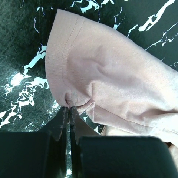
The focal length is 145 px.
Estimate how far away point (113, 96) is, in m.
0.184
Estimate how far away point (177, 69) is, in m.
0.227
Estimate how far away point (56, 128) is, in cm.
8.7
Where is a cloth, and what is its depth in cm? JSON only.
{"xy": [119, 81], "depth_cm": 17.8}
